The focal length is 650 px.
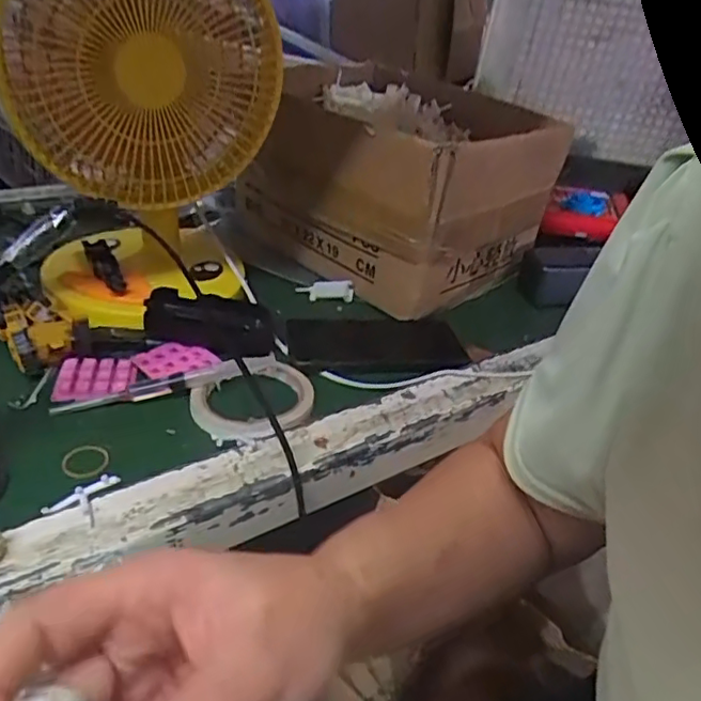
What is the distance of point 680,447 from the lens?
24.5 centimetres

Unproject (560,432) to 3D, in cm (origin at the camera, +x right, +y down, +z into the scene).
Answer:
(10.3, 4.0, 31.8)

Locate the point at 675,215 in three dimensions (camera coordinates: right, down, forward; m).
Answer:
(0.128, -0.053, 0.256)

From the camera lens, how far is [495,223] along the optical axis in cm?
66.4

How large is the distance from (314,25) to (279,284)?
1.15 m

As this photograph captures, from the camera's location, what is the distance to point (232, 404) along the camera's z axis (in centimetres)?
53.5

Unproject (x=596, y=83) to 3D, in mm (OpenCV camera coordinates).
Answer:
(436, -472, 1151)

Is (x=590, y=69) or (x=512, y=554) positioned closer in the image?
(x=512, y=554)

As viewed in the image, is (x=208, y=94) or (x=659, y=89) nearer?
(x=208, y=94)

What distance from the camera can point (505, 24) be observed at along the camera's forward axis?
1166mm

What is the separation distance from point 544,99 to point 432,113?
0.49 m

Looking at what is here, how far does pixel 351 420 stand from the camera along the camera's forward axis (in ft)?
1.65

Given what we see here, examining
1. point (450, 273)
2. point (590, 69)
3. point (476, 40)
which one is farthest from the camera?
point (476, 40)

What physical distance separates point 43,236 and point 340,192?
0.31 m

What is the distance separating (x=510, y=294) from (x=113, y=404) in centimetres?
47.5

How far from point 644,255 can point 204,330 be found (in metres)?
0.41

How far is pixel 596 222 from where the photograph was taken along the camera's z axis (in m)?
0.85

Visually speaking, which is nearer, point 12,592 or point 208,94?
point 12,592

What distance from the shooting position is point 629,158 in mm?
1221

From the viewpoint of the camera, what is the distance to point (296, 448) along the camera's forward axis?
0.47m

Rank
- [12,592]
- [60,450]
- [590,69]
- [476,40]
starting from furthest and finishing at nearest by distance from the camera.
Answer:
1. [476,40]
2. [590,69]
3. [60,450]
4. [12,592]

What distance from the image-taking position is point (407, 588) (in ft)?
0.94

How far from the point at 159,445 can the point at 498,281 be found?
44.7 cm
